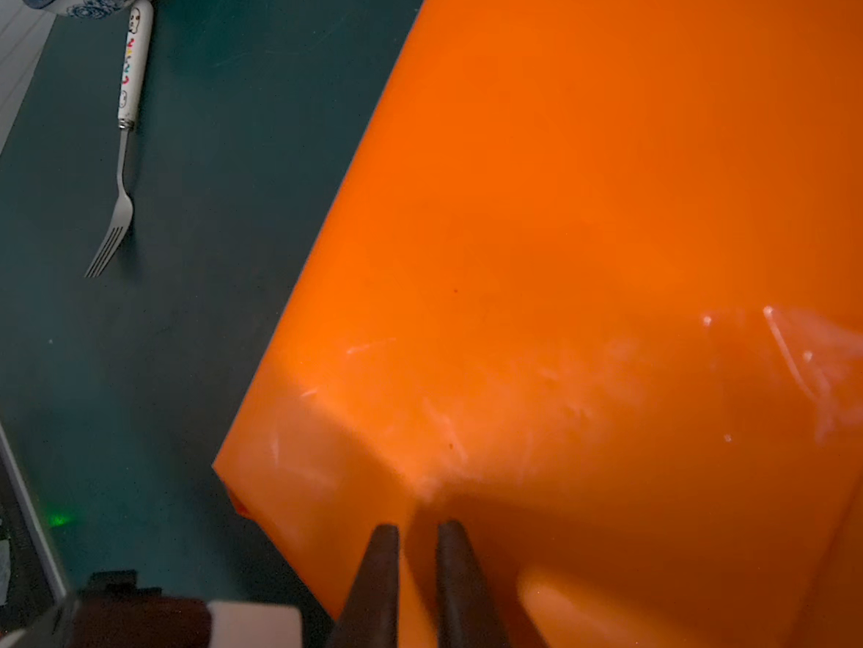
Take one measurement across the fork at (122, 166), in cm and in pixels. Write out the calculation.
True size ≈ 17.1 cm
Edge pixels: (105, 267), (150, 3)
Size in the image = sqrt((150 - 105)^2 + (267 - 3)^2) = 268 px
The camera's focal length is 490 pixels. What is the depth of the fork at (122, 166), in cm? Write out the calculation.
Distance = focal length * true size / size in the image = 490 * 17.1 / 268 = 31.3 cm
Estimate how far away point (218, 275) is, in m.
0.26
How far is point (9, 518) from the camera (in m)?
0.32
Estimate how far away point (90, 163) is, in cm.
35.8
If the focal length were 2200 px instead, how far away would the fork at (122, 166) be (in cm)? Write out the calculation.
Distance = focal length * true size / size in the image = 2200 * 17.1 / 268 = 140.4 cm
